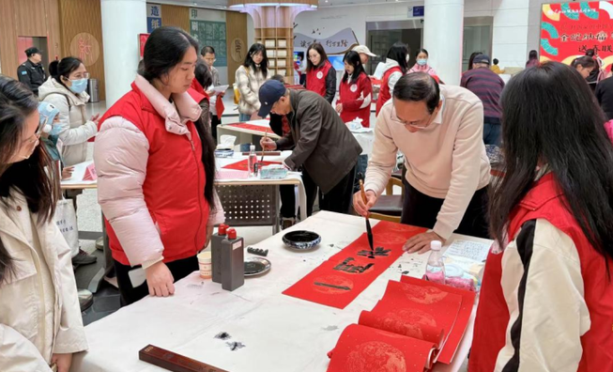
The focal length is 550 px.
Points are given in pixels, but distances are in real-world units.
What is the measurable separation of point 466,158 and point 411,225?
0.43 metres

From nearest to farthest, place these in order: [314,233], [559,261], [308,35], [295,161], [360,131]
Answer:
[559,261]
[314,233]
[295,161]
[360,131]
[308,35]

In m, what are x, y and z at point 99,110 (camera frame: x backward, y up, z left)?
(-12.84, 1.78, 4.85)

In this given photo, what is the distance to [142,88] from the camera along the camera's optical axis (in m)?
1.89

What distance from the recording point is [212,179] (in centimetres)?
217

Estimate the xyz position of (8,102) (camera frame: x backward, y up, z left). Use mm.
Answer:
(-1207, 184, 658)

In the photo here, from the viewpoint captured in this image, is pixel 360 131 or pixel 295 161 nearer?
pixel 295 161

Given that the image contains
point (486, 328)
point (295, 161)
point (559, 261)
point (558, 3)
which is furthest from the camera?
point (558, 3)

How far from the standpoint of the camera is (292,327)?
1.60 m

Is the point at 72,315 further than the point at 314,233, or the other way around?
the point at 314,233

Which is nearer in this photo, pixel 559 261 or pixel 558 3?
pixel 559 261

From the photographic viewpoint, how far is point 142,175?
1.84 metres

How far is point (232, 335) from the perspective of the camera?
1.55 m

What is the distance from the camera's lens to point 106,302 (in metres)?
3.51

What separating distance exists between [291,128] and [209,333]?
2499 millimetres

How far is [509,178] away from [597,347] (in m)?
0.37

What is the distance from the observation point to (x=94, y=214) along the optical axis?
528cm

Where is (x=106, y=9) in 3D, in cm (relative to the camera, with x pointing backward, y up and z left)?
(-761, 246, 279)

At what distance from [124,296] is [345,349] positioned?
1.05 m

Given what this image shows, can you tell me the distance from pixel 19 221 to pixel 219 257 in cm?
70

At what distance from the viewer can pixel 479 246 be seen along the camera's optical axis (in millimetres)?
2262

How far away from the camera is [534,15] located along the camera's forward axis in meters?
12.6

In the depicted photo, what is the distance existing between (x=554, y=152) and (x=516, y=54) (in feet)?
42.6
